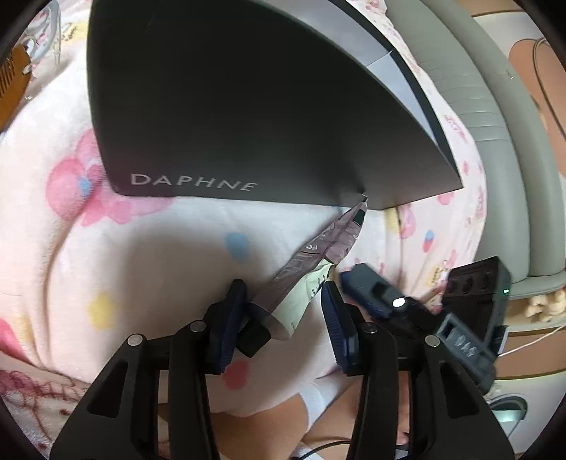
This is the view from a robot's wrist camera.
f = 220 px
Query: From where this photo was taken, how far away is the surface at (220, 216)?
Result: approximately 13.4 cm
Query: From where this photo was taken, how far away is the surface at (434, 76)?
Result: approximately 55.3 cm
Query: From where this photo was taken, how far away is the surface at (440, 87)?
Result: approximately 54.9 cm
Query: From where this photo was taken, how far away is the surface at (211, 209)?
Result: approximately 13.1 cm
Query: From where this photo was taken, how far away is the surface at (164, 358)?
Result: approximately 6.6 cm
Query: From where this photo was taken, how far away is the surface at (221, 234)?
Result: approximately 13.4 cm
